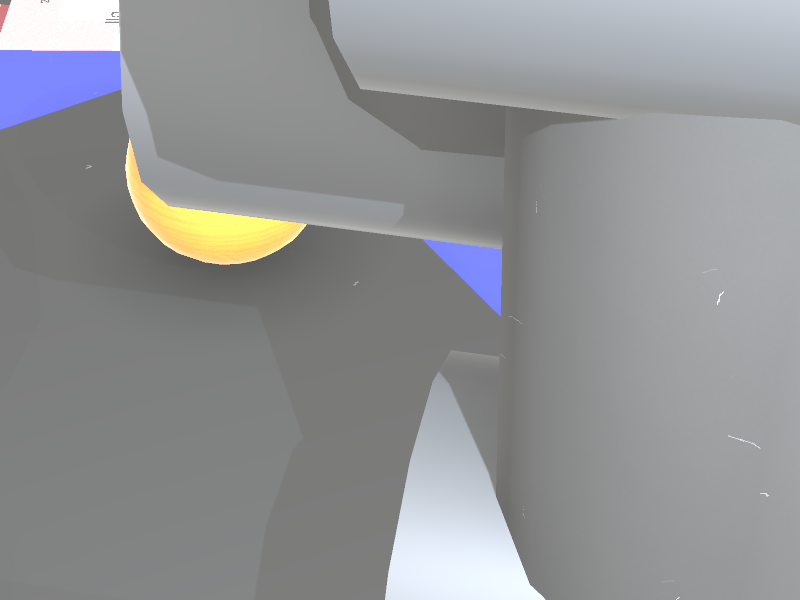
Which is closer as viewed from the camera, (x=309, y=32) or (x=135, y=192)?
(x=309, y=32)

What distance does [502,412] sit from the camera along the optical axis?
1.177 ft

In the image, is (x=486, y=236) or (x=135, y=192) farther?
(x=135, y=192)

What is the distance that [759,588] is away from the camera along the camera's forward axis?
1.126 ft

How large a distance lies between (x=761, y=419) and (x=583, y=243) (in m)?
0.04

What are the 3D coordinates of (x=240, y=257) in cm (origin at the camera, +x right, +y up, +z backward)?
(-6.4, 1.7, -73.7)

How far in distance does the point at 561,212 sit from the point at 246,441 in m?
0.40

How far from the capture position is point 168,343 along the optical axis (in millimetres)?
725

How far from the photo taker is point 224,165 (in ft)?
1.35

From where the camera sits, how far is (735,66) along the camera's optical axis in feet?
0.81

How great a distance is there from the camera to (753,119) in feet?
0.87

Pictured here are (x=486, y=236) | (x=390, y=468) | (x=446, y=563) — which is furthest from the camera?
(x=390, y=468)

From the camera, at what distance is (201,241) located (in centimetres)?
72.6

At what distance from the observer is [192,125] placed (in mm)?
401

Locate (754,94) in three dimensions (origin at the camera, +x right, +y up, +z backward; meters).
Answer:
(0.049, 0.028, -0.253)

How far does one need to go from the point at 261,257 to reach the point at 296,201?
33.6 centimetres

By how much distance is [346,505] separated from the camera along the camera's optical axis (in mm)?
659

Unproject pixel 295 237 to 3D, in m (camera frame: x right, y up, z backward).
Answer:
(-0.043, 0.026, -0.751)

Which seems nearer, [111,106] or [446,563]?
[446,563]

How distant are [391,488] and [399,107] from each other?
0.31 metres

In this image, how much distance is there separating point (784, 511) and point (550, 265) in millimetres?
64

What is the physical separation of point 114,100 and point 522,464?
53.6cm

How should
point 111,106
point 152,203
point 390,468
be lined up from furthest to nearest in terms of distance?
point 111,106 → point 152,203 → point 390,468
